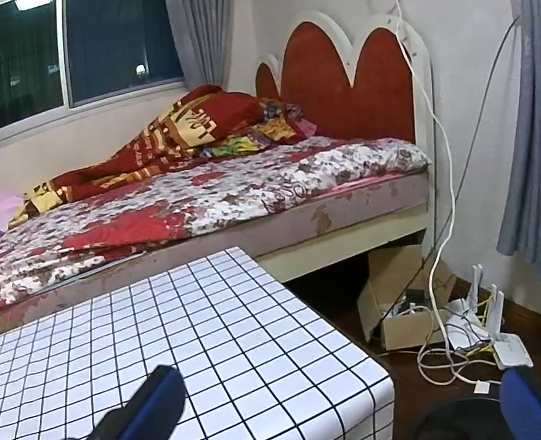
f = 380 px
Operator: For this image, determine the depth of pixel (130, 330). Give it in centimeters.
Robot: 59.3 centimeters, roughly.
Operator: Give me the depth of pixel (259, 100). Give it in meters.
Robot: The depth is 1.827 meters.
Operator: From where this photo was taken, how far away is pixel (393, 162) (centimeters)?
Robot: 109.7 centimeters from the camera.
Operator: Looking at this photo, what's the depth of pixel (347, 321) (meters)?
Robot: About 1.223 meters.
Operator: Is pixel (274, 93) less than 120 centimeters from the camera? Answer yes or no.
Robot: No
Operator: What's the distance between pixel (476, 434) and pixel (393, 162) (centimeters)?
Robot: Somewhere around 80.0 centimeters.
